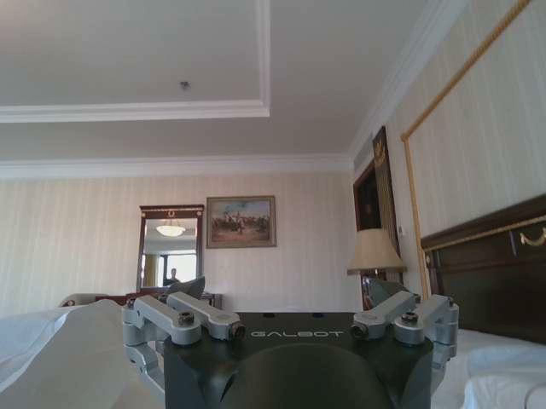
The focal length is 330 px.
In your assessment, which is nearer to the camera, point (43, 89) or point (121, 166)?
point (43, 89)

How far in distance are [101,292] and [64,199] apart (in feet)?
3.94

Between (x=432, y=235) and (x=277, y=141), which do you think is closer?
(x=432, y=235)

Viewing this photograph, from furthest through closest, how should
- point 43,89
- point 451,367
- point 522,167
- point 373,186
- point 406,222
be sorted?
point 373,186, point 43,89, point 406,222, point 522,167, point 451,367

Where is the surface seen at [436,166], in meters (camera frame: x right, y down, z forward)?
(1.001, -0.240, 1.994)

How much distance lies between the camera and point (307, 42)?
2204mm

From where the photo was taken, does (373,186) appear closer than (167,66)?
No

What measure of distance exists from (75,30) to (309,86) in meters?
1.69

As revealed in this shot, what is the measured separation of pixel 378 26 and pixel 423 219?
126.2 centimetres

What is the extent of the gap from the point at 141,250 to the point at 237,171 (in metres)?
1.41

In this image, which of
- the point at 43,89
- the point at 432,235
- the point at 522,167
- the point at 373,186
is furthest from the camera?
the point at 373,186

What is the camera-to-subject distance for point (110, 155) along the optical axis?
151.87 inches

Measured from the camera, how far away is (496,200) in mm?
1459

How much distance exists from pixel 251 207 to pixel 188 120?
122.8cm

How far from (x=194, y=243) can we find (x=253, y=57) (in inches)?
82.48

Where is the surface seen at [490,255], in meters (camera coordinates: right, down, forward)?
(0.968, 0.213, 1.447)

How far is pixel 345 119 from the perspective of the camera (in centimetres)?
321.3

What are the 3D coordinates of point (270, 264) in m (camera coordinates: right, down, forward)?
(0.009, 0.644, 3.715)

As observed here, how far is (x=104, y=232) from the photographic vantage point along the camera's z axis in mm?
3807

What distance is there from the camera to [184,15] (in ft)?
6.92

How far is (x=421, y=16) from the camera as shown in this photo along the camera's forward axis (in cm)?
201.0

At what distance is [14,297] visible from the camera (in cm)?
362.1

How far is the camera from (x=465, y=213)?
1.70 m
